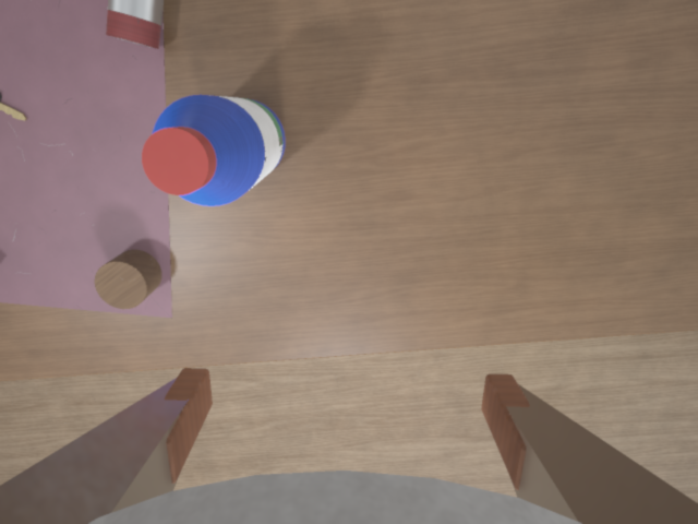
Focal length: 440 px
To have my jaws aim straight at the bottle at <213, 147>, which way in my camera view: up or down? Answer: up
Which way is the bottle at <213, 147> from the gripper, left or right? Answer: left
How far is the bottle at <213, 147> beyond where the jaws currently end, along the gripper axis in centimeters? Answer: 11.8 cm
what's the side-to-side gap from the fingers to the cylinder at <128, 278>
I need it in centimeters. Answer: 17.4 cm left
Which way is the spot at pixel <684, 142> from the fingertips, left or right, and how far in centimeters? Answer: 26.1 cm right
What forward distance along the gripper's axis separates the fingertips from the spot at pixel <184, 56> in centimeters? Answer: 25.6 cm
